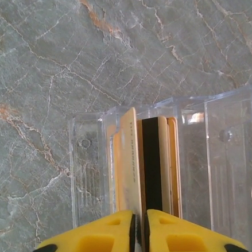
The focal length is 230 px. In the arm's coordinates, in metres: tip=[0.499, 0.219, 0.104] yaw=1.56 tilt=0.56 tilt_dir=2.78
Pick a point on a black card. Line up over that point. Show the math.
Black card: at (152, 166)
Going straight down, the gripper lands at: (141, 220)
Offset right in the image ≈ 0.008 m
Offset up in the image ≈ 0.022 m
Image right, in the arm's axes = (cos(yaw), sin(yaw)) = (cos(1.56), sin(1.56)) = (0.011, 1.000)
Image up, in the arm's axes = (-sin(yaw), cos(yaw)) = (-1.000, 0.011)
Move = offset right × image right + offset up × image up = 0.008 × (0.011, 1.000) + 0.022 × (-1.000, 0.011) = (-0.022, 0.008) m
Target = tip + move = (0.499, 0.219) + (-0.022, 0.008) = (0.477, 0.227) m
Distance to move = √((-0.022)² + 0.008²) = 0.023 m
Lined up before the move (within 0.02 m)? 0.023 ≥ 0.02, so no
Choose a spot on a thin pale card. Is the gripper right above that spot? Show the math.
Thin pale card: at (132, 160)
Going straight down, the gripper lands at: (141, 220)
Offset right in the image ≈ -0.003 m
Offset up in the image ≈ 0.025 m
Image right, in the arm's axes = (cos(yaw), sin(yaw)) = (cos(1.56), sin(1.56)) = (0.011, 1.000)
Image up, in the arm's axes = (-sin(yaw), cos(yaw)) = (-1.000, 0.011)
Move = offset right × image right + offset up × image up = -0.003 × (0.011, 1.000) + 0.025 × (-1.000, 0.011) = (-0.025, -0.003) m
Target = tip + move = (0.499, 0.219) + (-0.025, -0.003) = (0.474, 0.216) m
Distance to move = √((-0.025)² + (-0.003)²) = 0.025 m
Lined up (within 0.02 m)? 0.025 ≥ 0.02, so no
